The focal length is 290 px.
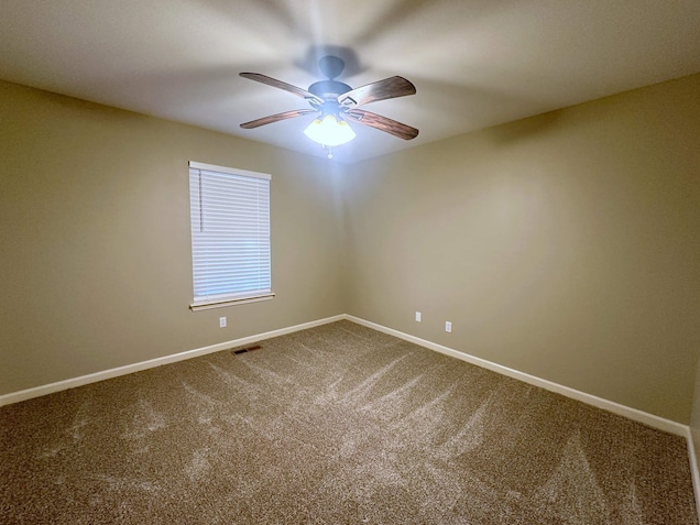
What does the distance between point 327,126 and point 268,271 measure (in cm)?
222

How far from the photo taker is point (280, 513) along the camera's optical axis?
139 cm

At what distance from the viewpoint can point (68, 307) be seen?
2409 millimetres

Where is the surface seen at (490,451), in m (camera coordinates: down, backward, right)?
(1.18, -1.82, 0.87)

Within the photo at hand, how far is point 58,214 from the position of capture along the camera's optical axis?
2325 mm

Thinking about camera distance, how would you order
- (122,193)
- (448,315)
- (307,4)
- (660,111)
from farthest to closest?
(448,315)
(122,193)
(660,111)
(307,4)

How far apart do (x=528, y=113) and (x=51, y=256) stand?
162 inches

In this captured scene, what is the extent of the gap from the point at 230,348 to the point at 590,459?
323cm

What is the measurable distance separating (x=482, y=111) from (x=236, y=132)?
2.42 m

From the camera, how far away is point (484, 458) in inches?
69.4

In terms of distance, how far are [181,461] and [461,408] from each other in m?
1.93

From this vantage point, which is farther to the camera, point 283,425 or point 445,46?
point 283,425

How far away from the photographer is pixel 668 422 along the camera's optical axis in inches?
79.9

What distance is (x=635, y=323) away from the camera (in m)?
2.13

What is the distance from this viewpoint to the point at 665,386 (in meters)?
2.04

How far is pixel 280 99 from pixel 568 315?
115 inches

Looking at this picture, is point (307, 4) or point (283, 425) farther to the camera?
point (283, 425)

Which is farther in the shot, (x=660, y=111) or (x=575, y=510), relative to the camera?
(x=660, y=111)

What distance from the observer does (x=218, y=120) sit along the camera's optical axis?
276 centimetres

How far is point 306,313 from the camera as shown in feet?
13.3

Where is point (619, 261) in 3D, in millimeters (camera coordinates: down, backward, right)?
(-8, -2169, 1996)

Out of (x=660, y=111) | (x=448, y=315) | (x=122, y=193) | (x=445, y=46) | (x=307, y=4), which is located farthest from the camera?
(x=448, y=315)

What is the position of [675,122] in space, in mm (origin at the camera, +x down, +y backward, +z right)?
(-916, -1915, 2130)
